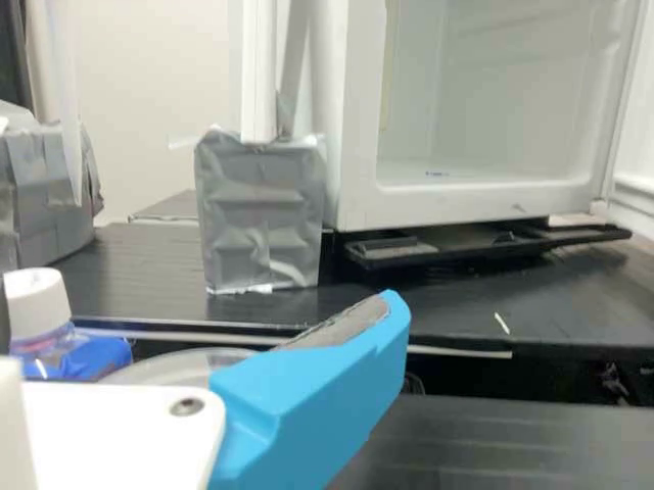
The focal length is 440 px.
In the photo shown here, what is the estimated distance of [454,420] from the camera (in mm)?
194

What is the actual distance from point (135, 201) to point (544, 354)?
0.99 m

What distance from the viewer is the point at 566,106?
0.50 meters

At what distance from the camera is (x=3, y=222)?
351mm

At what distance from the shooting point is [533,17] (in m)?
0.53

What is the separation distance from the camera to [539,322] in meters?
0.30

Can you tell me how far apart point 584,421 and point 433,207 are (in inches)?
9.10

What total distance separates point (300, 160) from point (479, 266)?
196 mm

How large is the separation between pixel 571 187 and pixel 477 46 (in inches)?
10.19

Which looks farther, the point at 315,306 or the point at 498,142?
the point at 498,142

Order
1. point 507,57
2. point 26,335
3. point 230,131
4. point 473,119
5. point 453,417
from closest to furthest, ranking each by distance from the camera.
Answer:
1. point 453,417
2. point 26,335
3. point 230,131
4. point 507,57
5. point 473,119

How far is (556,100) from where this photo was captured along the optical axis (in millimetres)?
510

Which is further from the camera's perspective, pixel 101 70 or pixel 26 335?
pixel 101 70

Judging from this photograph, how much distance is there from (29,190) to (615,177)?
1.754 ft

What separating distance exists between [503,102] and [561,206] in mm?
178

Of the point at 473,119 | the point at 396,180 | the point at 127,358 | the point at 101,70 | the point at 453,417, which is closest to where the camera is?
the point at 453,417

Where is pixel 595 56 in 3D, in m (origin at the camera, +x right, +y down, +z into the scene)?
(0.273, -0.195, 0.466)

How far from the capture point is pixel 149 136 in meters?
1.01

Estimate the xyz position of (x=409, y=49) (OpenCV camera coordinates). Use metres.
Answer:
(0.115, -0.288, 0.660)

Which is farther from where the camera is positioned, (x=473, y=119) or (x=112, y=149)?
(x=112, y=149)

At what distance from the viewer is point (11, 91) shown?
112.9 centimetres

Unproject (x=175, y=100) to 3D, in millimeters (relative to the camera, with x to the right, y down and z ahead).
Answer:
(-343, -319, 989)

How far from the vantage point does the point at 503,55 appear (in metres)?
0.58
